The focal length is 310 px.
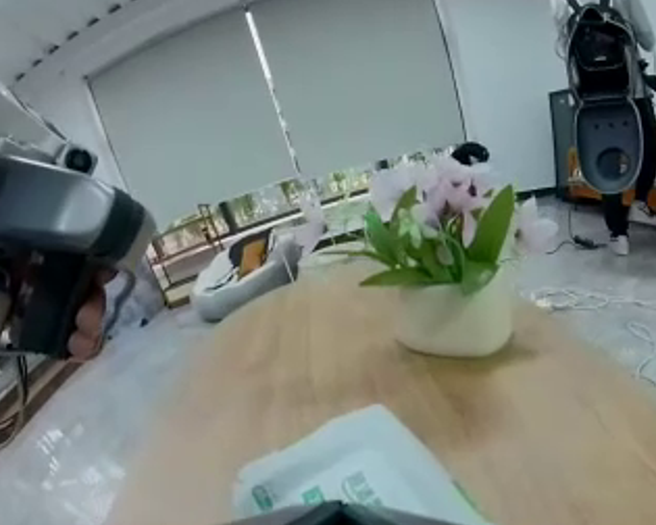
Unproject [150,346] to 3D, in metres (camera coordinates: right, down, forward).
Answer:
(-1.411, 0.599, 2.268)

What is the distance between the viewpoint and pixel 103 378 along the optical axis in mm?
2013

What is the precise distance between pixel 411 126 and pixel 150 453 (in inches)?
138.33

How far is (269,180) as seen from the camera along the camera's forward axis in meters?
3.311

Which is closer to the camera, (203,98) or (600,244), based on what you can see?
(600,244)

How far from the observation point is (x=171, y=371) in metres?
1.751

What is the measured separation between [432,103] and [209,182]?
7.839 feet

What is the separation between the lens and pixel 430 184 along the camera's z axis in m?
0.296

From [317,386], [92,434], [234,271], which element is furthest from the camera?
[234,271]

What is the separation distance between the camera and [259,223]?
345.2 centimetres

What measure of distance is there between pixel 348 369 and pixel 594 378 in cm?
25.1

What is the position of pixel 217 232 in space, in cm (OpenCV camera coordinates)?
(-118.1, -35.1, 341.3)

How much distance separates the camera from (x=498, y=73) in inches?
115.87

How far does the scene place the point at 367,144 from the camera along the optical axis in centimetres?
326.4

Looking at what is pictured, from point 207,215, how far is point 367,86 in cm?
206.1

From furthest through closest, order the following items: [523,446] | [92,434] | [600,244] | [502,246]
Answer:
1. [600,244]
2. [92,434]
3. [502,246]
4. [523,446]

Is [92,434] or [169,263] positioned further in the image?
[169,263]

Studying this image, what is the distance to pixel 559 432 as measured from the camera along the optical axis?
176mm

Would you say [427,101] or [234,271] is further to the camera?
[427,101]

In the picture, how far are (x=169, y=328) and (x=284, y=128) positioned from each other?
85.46 inches

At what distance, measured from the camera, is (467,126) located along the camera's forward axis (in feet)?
10.318

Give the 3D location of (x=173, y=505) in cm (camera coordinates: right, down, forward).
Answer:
(-14.5, 20.5, 21.0)

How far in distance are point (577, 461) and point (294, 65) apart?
11.731 ft
